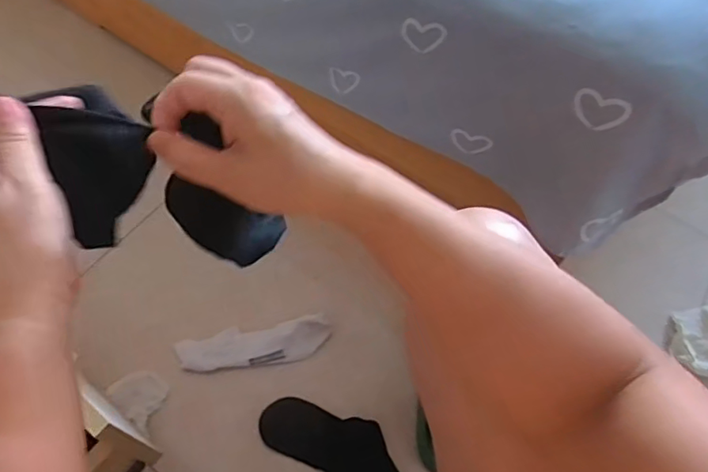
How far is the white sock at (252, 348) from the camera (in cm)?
77.4
